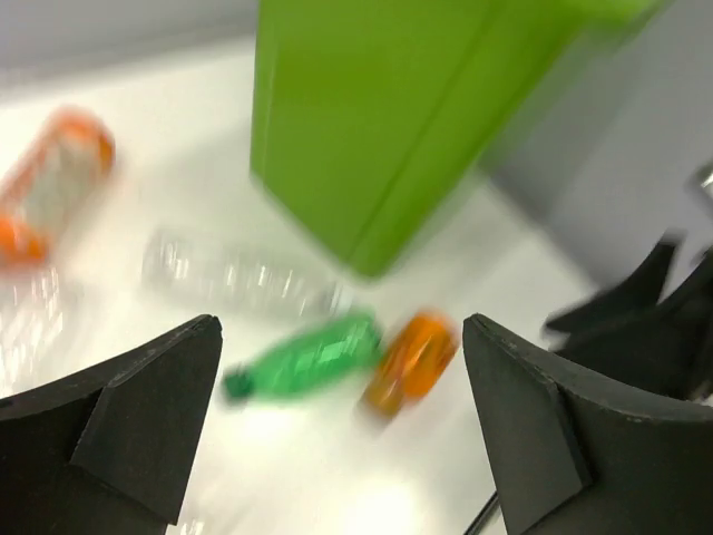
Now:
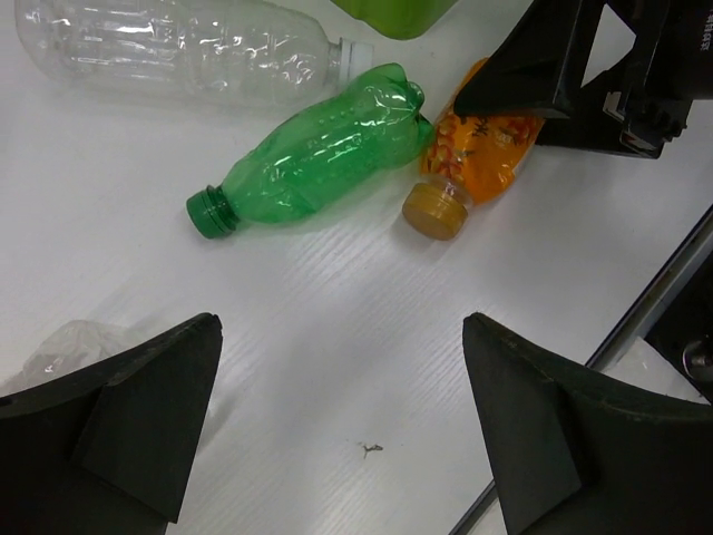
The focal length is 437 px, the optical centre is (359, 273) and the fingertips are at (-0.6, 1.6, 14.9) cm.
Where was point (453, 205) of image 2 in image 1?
[394, 400]
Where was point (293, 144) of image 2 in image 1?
[297, 350]
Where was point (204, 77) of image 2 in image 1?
[244, 297]
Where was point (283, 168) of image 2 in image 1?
[289, 364]
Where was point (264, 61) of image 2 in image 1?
[283, 294]
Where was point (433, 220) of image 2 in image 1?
[380, 407]
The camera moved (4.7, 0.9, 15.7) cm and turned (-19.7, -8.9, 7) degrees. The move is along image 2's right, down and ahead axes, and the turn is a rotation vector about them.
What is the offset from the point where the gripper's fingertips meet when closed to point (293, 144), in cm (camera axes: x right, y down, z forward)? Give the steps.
In image 1: (297, 350)
Lens distortion: small
With the camera's turn undone = (297, 350) rotated by (19.7, 8.9, -7) degrees = (366, 201)
Shift in x = 366 - 293 = 73 px
Pixels from centre = 366 - 359 = 7 px
Depth = (focal length * move right - pixels from centre * move ahead) / shift = (437 * 4.7 - 7 * 15.7) / 73 = (2053.9 - 109.9) / 73 = 1944 / 73 = 26.6 cm
Right of the camera = (x - centre x) * depth / focal length = (293 - 359) * 26.6 / 437 = -4.0 cm
Down from the camera = (y - centre y) * depth / focal length = (144 - 273) * 26.6 / 437 = -7.9 cm
From the fingertips = (right, down, depth) - fingertips = (-4.0, -7.9, 26.6) - (-0.6, 1.6, 14.9) = (-3.4, -9.5, 11.7) cm
Would the fingertips close on that exact spot? no
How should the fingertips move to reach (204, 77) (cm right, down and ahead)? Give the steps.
In image 1: (244, 297)
Lens distortion: small
With the camera's turn undone = (244, 297) rotated by (19.7, 8.9, -7) degrees = (306, 155)
Shift in x = 306 - 204 = 102 px
Pixels from centre = 306 - 359 = -53 px
Depth = (focal length * move right - pixels from centre * move ahead) / shift = (437 * 4.7 - (-53) * 15.7) / 102 = (2053.9 - (-832.1)) / 102 = 2886 / 102 = 28.3 cm
Right of the camera ~ -10.1 cm
Down from the camera ~ -12.8 cm
From the fingertips = (right, down, depth) - fingertips = (-10.1, -12.8, 28.3) - (-0.6, 1.6, 14.9) = (-9.5, -14.4, 13.4) cm
Would the fingertips close on that exact spot? no
